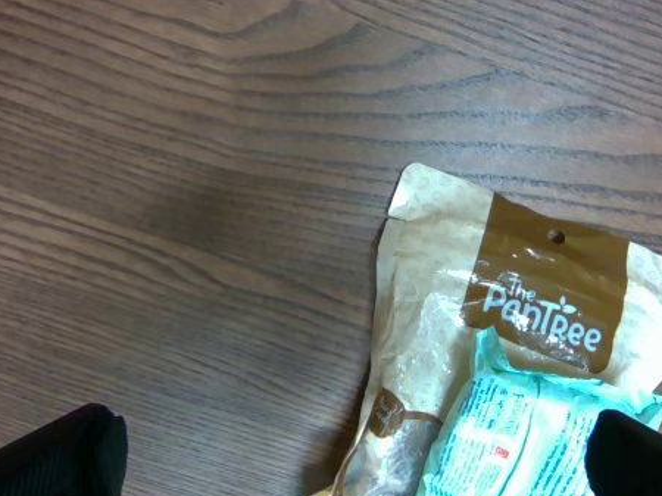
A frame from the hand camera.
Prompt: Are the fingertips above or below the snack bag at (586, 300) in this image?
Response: Below.

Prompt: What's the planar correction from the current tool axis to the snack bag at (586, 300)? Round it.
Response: 11 centimetres right; 3 centimetres down.

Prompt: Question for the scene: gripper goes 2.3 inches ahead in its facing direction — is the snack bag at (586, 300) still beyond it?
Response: Yep.

